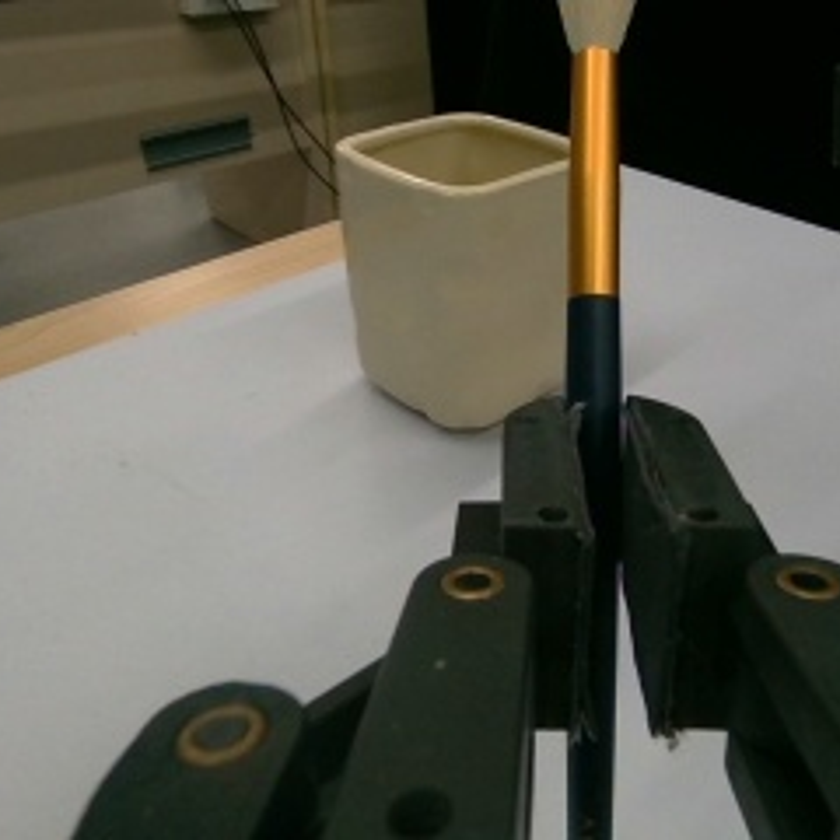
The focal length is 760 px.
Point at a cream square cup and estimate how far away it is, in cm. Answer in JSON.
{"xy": [470, 358], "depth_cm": 29.4}
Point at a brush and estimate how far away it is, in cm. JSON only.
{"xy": [596, 292], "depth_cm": 9.8}
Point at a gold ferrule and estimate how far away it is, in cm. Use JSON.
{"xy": [593, 96], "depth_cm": 10.3}
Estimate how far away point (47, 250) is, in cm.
183.7
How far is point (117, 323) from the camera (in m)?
0.425
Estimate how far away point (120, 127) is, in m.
1.277
